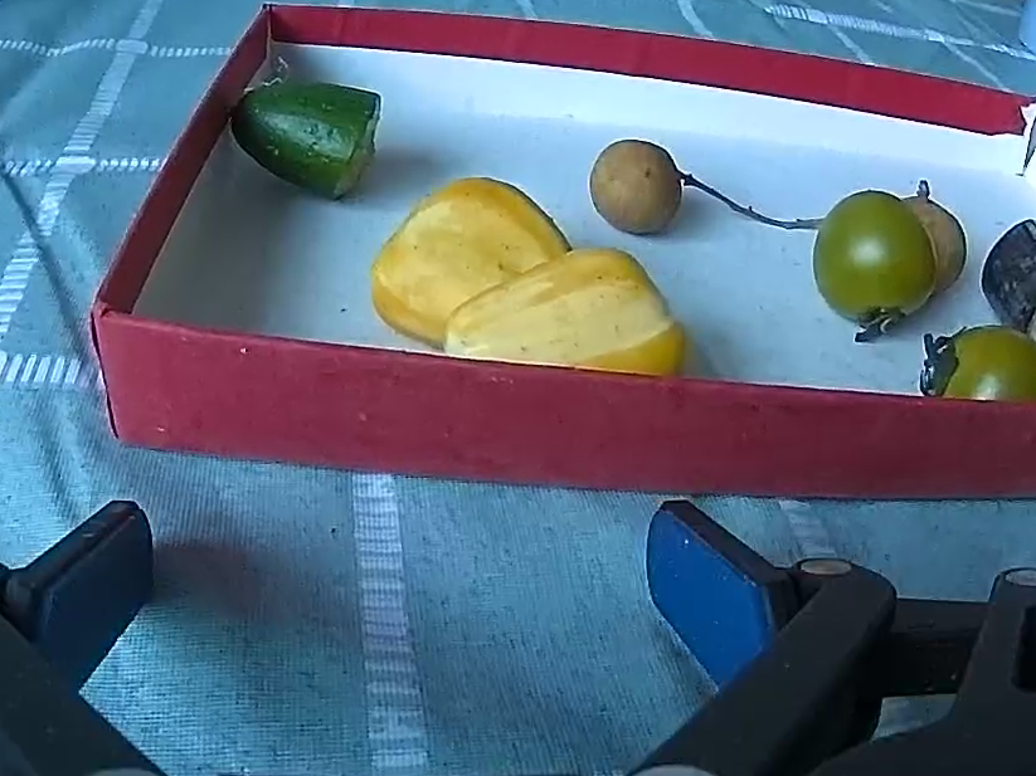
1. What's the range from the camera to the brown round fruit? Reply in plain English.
10 inches from the camera.
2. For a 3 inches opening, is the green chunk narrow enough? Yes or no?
yes
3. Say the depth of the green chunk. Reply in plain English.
About 10 inches.
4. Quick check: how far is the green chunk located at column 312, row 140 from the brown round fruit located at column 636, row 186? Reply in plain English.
Looks like 4 inches.
